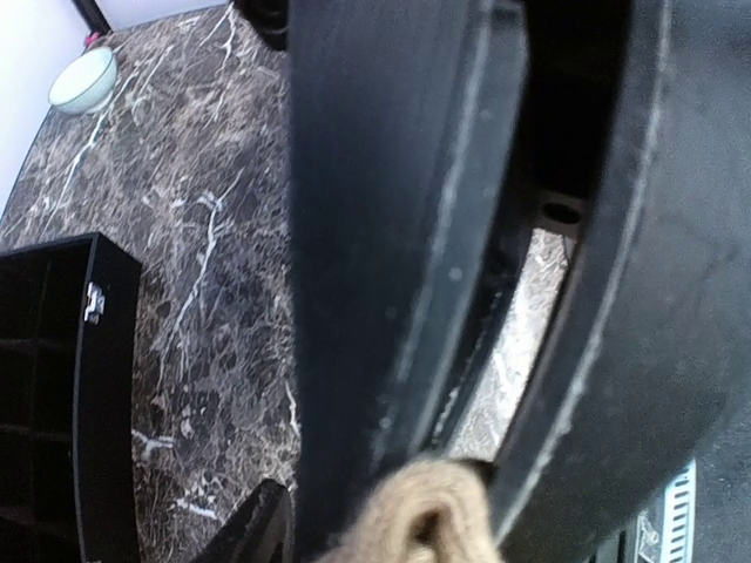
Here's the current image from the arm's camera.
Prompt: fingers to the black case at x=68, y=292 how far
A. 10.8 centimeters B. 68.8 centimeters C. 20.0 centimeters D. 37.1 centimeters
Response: D. 37.1 centimeters

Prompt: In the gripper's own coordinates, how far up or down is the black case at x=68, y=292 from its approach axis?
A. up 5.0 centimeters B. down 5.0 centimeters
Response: B. down 5.0 centimeters

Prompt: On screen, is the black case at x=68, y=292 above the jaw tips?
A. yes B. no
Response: A. yes

